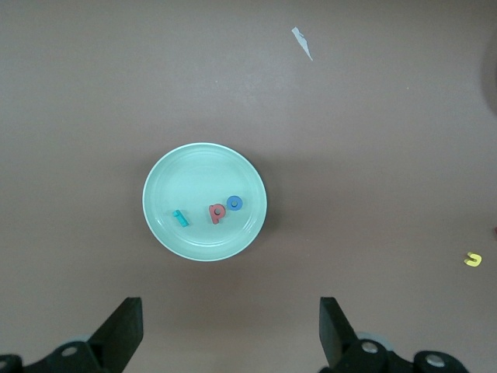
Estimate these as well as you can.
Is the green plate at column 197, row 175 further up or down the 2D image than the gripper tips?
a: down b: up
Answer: b
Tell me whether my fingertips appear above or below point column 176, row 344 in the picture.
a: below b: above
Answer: b
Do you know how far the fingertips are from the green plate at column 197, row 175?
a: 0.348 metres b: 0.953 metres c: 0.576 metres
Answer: a
